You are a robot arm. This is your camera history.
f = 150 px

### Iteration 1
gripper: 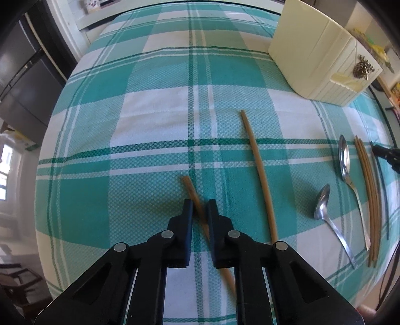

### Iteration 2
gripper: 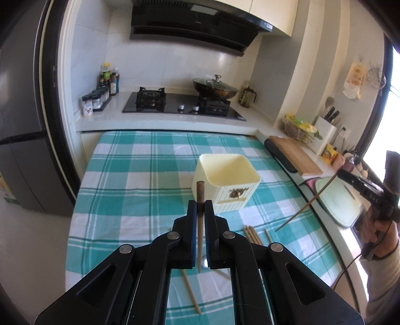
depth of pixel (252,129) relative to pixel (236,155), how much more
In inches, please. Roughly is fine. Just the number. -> 16
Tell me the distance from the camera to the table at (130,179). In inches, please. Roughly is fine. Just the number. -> 18
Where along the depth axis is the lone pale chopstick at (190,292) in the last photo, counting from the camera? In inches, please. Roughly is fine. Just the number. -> 10
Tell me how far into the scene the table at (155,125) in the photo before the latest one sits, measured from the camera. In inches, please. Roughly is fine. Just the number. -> 6
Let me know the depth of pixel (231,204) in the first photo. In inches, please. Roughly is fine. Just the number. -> 5
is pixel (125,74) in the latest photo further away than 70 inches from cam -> nope
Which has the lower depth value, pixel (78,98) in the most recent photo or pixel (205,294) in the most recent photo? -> pixel (205,294) in the most recent photo
